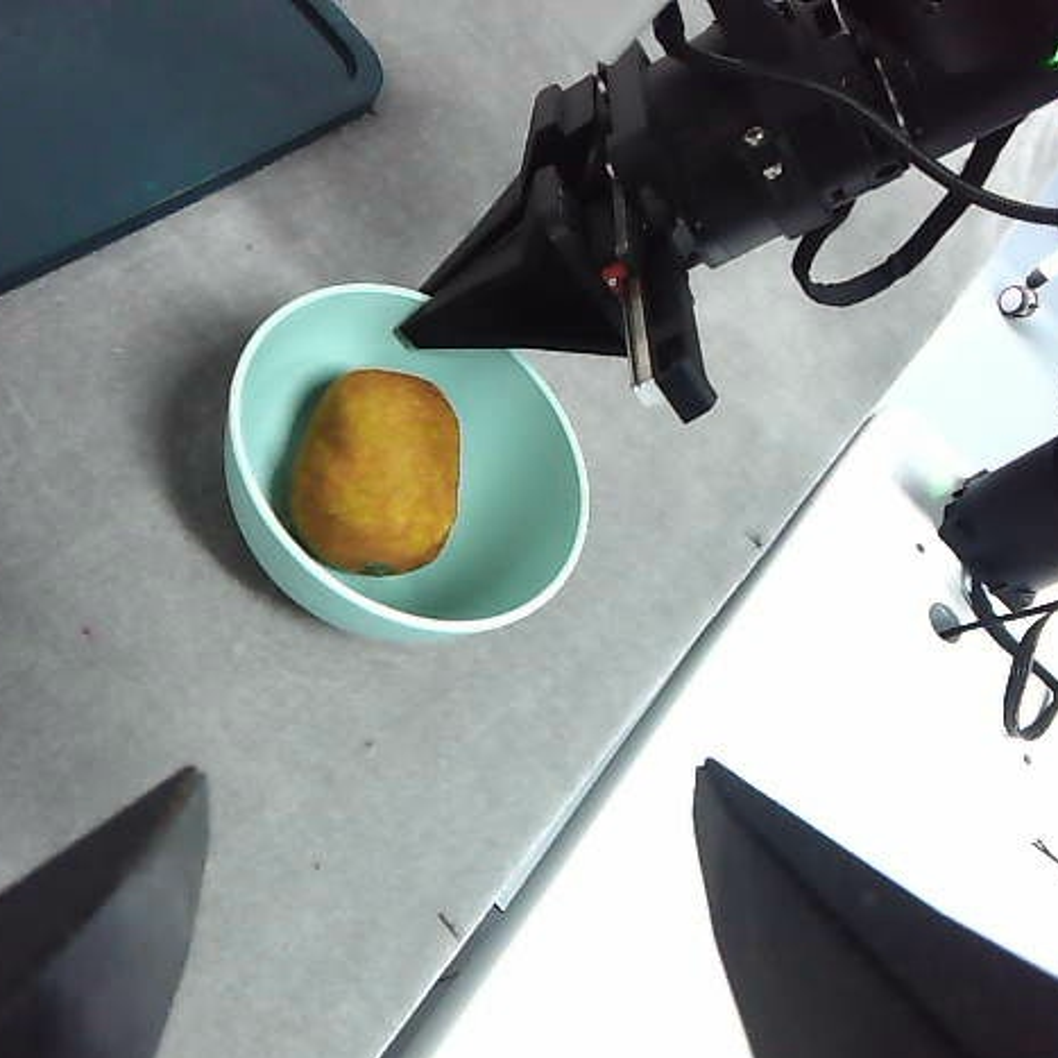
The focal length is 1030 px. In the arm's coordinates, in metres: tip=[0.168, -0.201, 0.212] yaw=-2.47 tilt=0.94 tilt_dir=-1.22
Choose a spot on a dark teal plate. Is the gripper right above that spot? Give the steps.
Dark teal plate: at (55, 116)
Going straight down, the gripper lands at: (175, 984)
Gap right in the picture ≈ -0.081 m
Gap up in the picture ≈ 0.277 m
Picture right, in the arm's axes = (cos(yaw), sin(yaw)) = (cos(-2.47), sin(-2.47)) = (-0.783, -0.622)
Picture up, in the arm's axes = (-sin(yaw), cos(yaw)) = (0.622, -0.783)
Move = gap right × picture right + gap up × picture up = -0.081 × (-0.783, -0.622) + 0.277 × (0.622, -0.783) = (0.236, -0.167) m
Goal = tip + move = (0.168, -0.201) + (0.236, -0.167) = (0.404, -0.368) m
Distance to move = √(0.236² + (-0.167)²) = 0.289 m
Lined up (within 0.02 m)? 0.289 ≥ 0.02, so no
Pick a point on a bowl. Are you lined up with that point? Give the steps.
Bowl: at (506, 533)
Going straight down, the gripper lands at: (175, 984)
Gap right in the picture ≈ 0.086 m
Gap up in the picture ≈ 0.141 m
Picture right, in the arm's axes = (cos(yaw), sin(yaw)) = (cos(-2.47), sin(-2.47)) = (-0.783, -0.622)
Picture up, in the arm's axes = (-sin(yaw), cos(yaw)) = (0.622, -0.783)
Move = gap right × picture right + gap up × picture up = 0.086 × (-0.783, -0.622) + 0.141 × (0.622, -0.783) = (0.020, -0.164) m
Goal = tip + move = (0.168, -0.201) + (0.020, -0.164) = (0.188, -0.365) m
Distance to move = √(0.020² + (-0.164)²) = 0.165 m
Lined up (within 0.02 m)? 0.165 ≥ 0.02, so no
